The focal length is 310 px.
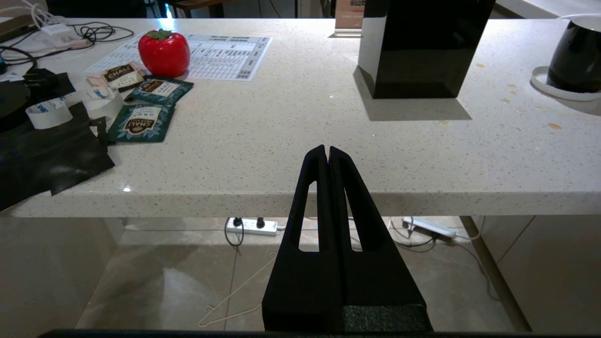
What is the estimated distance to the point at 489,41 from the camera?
2.163ft

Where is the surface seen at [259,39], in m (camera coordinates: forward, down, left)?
(0.672, -0.285, 0.089)

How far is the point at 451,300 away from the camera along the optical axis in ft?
3.724

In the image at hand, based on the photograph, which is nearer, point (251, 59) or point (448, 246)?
point (251, 59)

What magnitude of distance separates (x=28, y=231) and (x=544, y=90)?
1.320 m

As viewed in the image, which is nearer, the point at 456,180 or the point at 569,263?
the point at 456,180

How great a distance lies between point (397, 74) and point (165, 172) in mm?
341

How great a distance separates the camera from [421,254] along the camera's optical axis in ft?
4.154

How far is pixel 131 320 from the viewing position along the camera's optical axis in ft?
3.642

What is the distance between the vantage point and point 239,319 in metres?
1.105

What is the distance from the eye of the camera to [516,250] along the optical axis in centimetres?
106.7

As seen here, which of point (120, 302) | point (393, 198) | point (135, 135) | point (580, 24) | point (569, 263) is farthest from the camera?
point (120, 302)

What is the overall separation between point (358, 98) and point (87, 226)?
1.159 m

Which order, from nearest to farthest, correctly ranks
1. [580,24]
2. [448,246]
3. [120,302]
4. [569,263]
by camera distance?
[580,24]
[569,263]
[120,302]
[448,246]

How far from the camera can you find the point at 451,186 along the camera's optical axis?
329 mm

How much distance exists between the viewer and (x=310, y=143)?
0.384m

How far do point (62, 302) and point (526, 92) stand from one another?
1412 millimetres

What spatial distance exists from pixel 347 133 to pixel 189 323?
102.8cm

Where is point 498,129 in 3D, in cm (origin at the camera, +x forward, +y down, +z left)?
(41.2, -5.4, -26.7)

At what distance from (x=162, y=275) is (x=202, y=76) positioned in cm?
99.0

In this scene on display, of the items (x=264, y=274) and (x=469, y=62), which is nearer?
(x=469, y=62)

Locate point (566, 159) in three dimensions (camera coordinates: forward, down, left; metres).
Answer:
(0.365, -0.012, -0.317)

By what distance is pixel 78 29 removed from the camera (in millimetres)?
693
